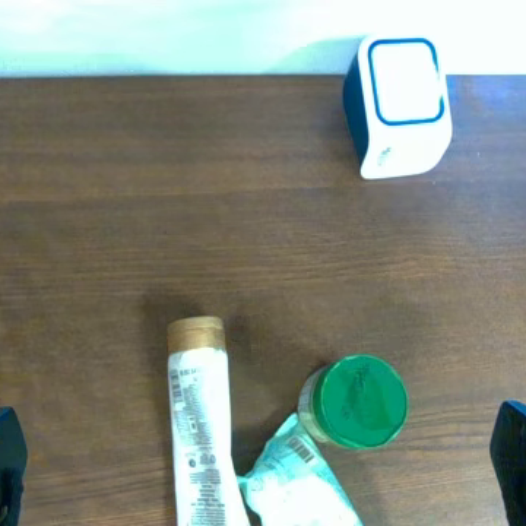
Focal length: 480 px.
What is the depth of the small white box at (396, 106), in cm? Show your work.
True size ≈ 13.5 cm
Edges: (388, 37), (405, 174)
Apparent size = √((405 − 388)² + (174 − 37)²) = 138 px
Depth = focal length × true size ÷ apparent size = 480 × 13.5 ÷ 138 = 47.0 cm
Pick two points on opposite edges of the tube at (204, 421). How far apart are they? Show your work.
True size ≈ 4.7 cm
Edges: (171, 424), (229, 420)
Apparent size = √((229 − 171)² + (424 − 420)²) = 58 px
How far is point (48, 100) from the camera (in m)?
0.49
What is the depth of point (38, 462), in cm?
37.5
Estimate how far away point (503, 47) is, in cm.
54.6
